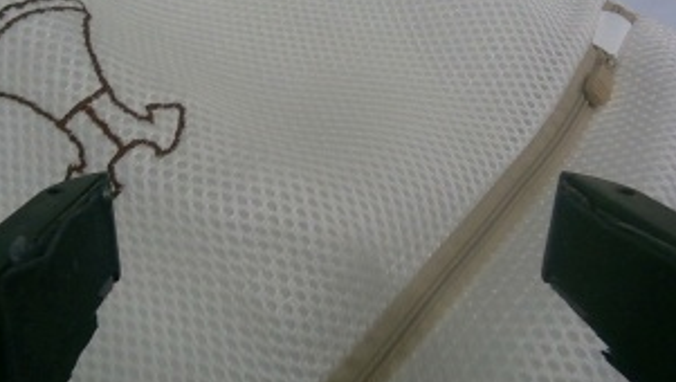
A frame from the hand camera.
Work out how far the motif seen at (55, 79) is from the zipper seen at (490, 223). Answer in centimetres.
About 14.3 centimetres
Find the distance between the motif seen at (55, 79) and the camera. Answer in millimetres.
About 139 millimetres
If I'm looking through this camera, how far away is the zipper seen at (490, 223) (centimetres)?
About 16.2 centimetres
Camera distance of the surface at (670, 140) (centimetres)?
About 18.7 centimetres
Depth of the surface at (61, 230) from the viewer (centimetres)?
About 7.2 centimetres
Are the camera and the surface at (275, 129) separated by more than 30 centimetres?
No
